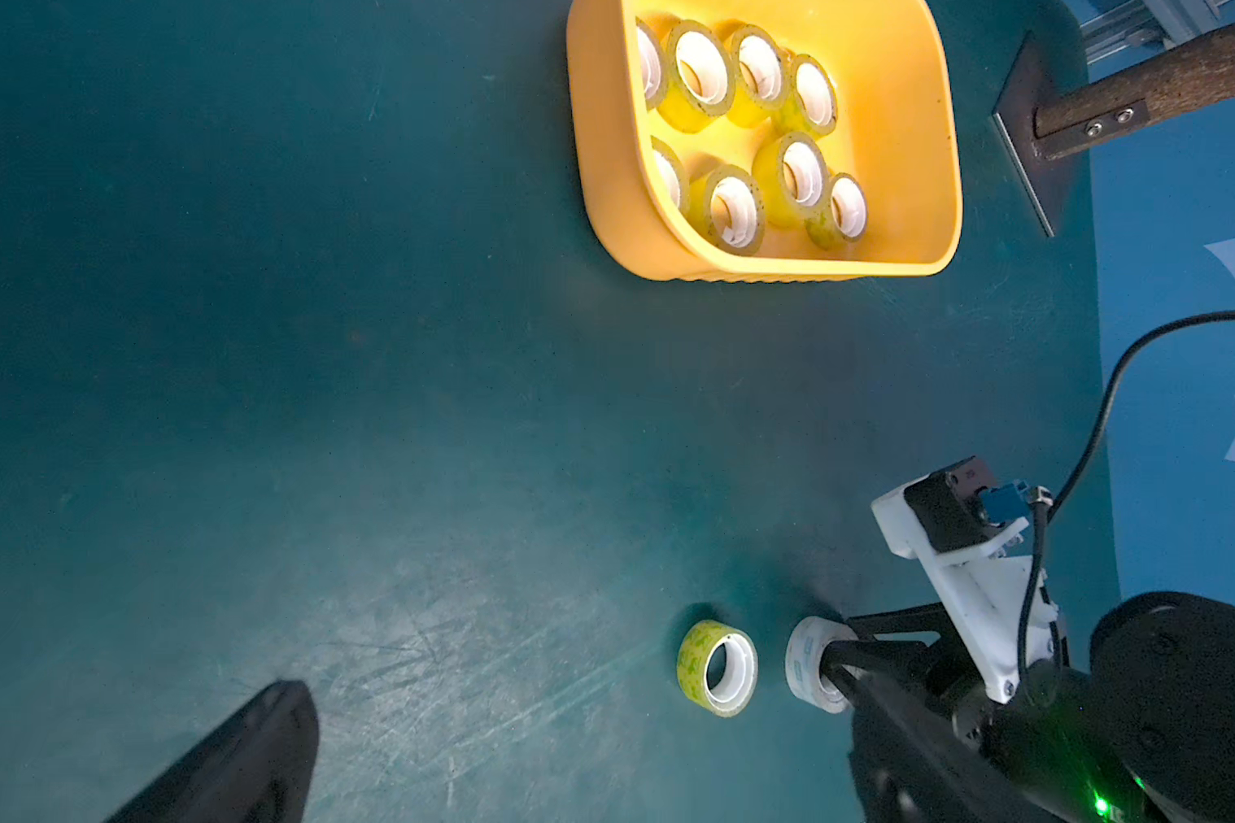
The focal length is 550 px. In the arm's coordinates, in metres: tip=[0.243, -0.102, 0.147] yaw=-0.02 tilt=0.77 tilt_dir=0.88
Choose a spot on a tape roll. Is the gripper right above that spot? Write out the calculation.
Tape roll: at (710, 637)
Spot straight below the gripper: (402, 540)
Gap right in the image ≈ 0.147 m
Gap up in the image ≈ -0.056 m
Image right, in the arm's axes = (cos(yaw), sin(yaw)) = (cos(-0.02), sin(-0.02)) = (1.000, -0.020)
Image up, in the arm's axes = (-sin(yaw), cos(yaw)) = (0.020, 1.000)
Move = gap right × image right + gap up × image up = 0.147 × (1.000, -0.020) + (-0.056) × (0.020, 1.000) = (0.146, -0.059) m
Target = tip + move = (0.243, -0.102) + (0.146, -0.059) = (0.389, -0.161) m
Length of the move = √(0.146² + (-0.059)²) = 0.157 m
Lined up (within 0.02 m)? 0.157 ≥ 0.02, so no
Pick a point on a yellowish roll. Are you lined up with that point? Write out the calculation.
Yellowish roll: at (753, 52)
Spot straight below the gripper: (402, 540)
Gap right in the image ≈ 0.177 m
Gap up in the image ≈ 0.236 m
Image right, in the arm's axes = (cos(yaw), sin(yaw)) = (cos(-0.02), sin(-0.02)) = (1.000, -0.020)
Image up, in the arm's axes = (-sin(yaw), cos(yaw)) = (0.020, 1.000)
Move = gap right × image right + gap up × image up = 0.177 × (1.000, -0.020) + 0.236 × (0.020, 1.000) = (0.182, 0.232) m
Target = tip + move = (0.243, -0.102) + (0.182, 0.232) = (0.425, 0.130) m
Length of the move = √(0.182² + 0.232²) = 0.295 m
Lined up (within 0.02 m)? 0.295 ≥ 0.02, so no
